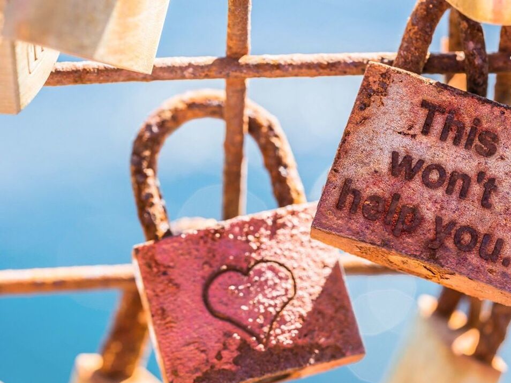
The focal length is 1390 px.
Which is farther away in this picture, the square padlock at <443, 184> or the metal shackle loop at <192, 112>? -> metal shackle loop
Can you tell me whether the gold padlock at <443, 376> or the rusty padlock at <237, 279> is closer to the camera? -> rusty padlock
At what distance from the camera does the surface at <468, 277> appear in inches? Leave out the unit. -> 9.3
